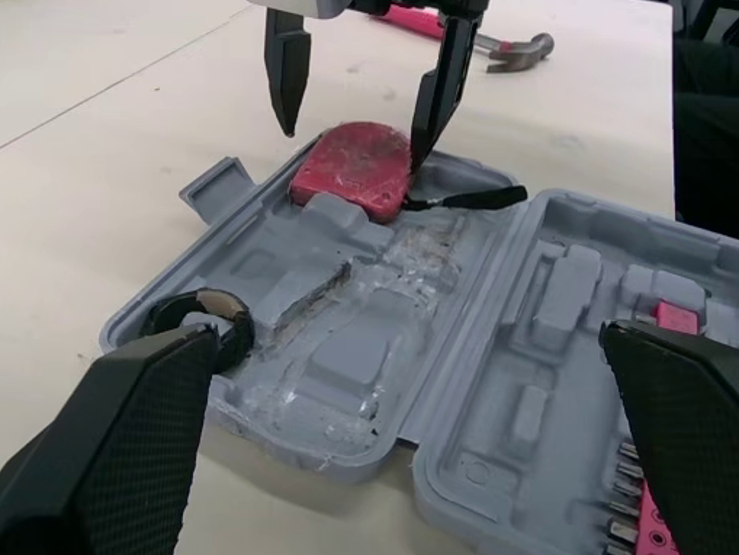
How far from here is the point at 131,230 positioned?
301mm

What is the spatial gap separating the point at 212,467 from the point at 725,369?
0.172 meters

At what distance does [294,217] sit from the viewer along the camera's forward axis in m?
0.295

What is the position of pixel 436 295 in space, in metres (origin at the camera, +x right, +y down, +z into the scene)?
(0.030, 0.008, 0.260)

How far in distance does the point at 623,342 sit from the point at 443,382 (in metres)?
0.122

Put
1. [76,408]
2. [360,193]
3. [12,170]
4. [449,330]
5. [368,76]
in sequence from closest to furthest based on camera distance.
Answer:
1. [76,408]
2. [449,330]
3. [360,193]
4. [12,170]
5. [368,76]

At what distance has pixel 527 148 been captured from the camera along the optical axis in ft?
1.271

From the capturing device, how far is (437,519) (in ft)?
0.573

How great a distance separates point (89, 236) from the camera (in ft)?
0.966

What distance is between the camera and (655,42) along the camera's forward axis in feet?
1.877

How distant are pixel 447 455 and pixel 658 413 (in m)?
0.116

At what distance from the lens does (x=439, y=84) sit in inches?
11.24

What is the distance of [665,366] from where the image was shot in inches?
3.23

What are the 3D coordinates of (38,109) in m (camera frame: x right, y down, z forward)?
(-0.230, -0.116, 0.394)

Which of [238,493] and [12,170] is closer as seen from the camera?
[238,493]

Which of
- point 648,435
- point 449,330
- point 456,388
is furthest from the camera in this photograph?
point 449,330

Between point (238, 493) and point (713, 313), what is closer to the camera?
point (238, 493)

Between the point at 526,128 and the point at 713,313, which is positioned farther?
the point at 526,128

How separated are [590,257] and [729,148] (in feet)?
2.434

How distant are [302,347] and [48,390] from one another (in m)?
0.101

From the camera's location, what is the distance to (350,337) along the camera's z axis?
0.784 feet

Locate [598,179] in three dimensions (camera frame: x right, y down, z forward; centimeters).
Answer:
(14.5, -6.2, 36.1)

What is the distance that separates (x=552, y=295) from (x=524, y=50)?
315 millimetres
